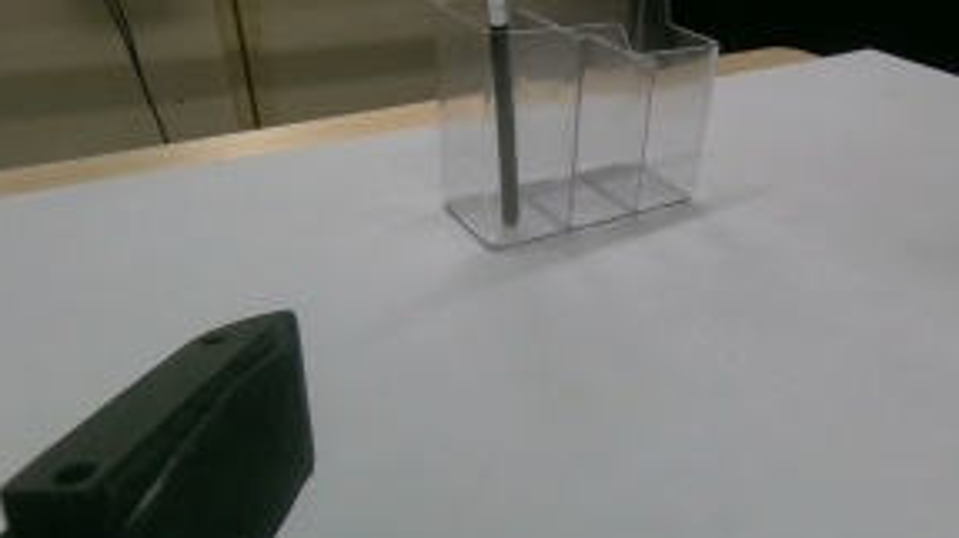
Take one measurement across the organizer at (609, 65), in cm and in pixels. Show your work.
True size ≈ 13.1 cm
Edge pixels: (442, 124), (705, 108)
Size in the image = √((705 - 442)² + (124 - 108)²) = 263 px
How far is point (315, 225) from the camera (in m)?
0.350
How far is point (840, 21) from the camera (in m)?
1.305
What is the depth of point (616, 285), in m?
0.321
